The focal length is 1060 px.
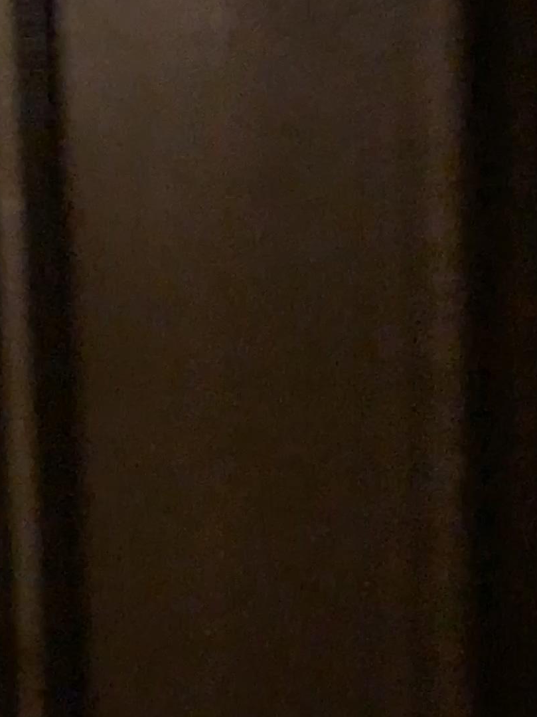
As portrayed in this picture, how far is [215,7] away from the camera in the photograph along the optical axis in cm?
72

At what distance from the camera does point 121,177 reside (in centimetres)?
79

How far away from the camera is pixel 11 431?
0.89 meters

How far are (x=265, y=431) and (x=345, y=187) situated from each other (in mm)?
160

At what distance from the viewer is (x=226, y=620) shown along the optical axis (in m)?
0.73

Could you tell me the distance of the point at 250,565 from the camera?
69 centimetres

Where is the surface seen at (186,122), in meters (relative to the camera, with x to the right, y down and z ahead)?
(-0.06, -0.16, 0.73)

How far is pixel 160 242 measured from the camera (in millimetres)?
753

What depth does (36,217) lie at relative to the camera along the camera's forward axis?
0.89m

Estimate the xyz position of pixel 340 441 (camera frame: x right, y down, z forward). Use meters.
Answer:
(0.04, 0.05, 0.64)

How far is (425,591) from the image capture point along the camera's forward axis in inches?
23.7

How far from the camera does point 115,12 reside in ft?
2.58

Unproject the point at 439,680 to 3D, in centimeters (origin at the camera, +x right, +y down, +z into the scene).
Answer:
(10, 18, 58)
